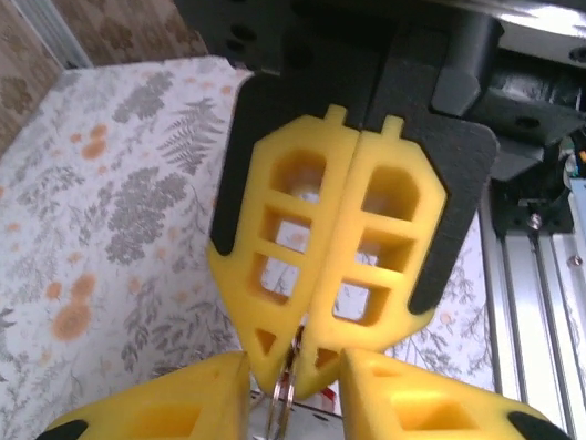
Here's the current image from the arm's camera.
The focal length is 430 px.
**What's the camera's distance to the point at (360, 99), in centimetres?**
About 8.6cm.

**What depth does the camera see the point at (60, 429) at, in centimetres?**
That's 6.2cm.

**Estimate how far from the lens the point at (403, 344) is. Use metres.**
The depth is 0.391m.

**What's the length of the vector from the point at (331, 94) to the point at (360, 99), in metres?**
About 0.006m.

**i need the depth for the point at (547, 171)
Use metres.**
The depth is 0.444m.

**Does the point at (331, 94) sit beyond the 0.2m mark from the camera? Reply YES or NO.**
NO.

